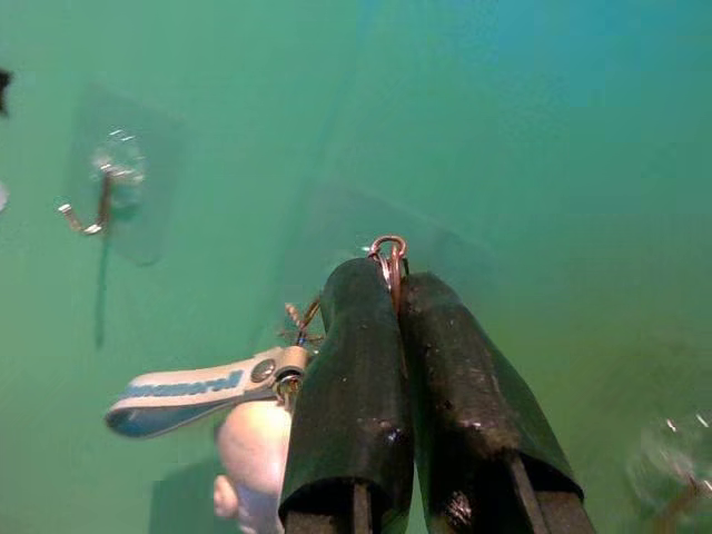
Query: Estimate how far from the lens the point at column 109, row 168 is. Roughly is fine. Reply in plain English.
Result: The point at column 109, row 168 has a depth from the camera of 7 inches.
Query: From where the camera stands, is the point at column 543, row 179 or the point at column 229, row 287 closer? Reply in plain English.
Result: Comparing how far the point at column 543, row 179 and the point at column 229, row 287 are from the camera, the nearer is the point at column 543, row 179.
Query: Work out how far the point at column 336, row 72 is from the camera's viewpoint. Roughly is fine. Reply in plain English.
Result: The point at column 336, row 72 appears at a camera distance of 5 inches.
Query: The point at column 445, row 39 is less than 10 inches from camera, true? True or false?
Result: true
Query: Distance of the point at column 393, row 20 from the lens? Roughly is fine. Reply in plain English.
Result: The point at column 393, row 20 is at a depth of 5 inches.
